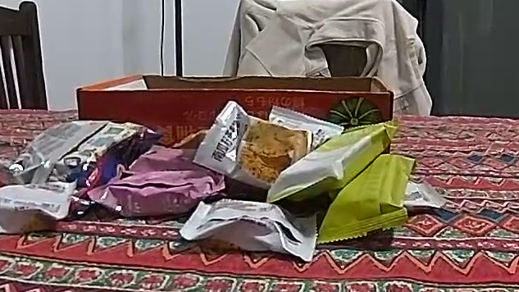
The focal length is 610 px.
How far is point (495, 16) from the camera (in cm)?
245.7
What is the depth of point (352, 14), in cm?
150.1
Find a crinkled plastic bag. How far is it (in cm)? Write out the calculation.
Position in the image: (243, 224)
Endpoints: (191, 215), (315, 237)
Size in the image = √((315 − 191)² + (237 − 215)²) = 126 px
Physical size ≈ 7.6 cm
Depth = focal length × physical size ÷ size in the image = 610 × 7.6 ÷ 126 = 36.8 cm
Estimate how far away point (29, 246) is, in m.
0.36
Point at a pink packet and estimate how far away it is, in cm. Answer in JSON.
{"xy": [161, 183], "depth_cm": 42.3}
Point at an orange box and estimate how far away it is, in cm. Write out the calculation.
Position in the image: (170, 105)
Endpoints: (78, 109), (391, 111)
Size in the image = √((391 − 78)² + (111 − 109)²) = 313 px
Physical size ≈ 31.9 cm
Depth = focal length × physical size ÷ size in the image = 610 × 31.9 ÷ 313 = 62.2 cm
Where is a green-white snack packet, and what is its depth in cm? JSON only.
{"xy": [320, 172], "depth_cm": 37.4}
